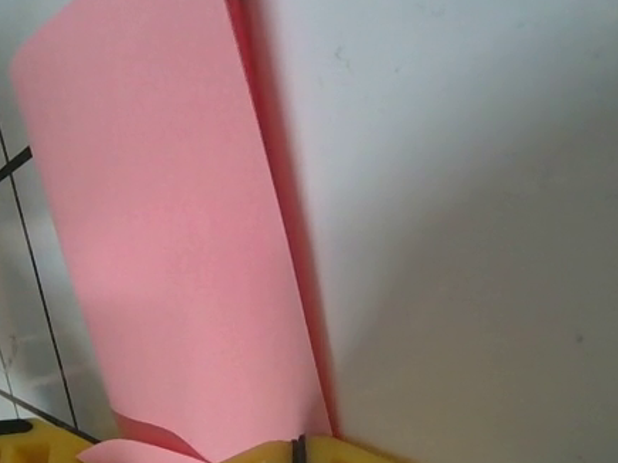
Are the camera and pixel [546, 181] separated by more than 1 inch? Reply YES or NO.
YES
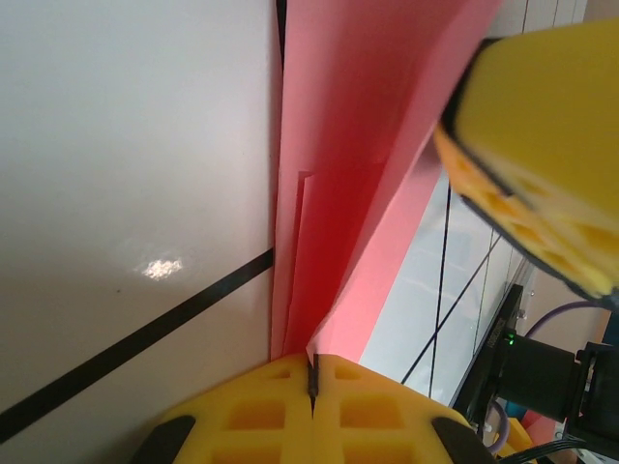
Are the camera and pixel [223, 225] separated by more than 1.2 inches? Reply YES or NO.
YES
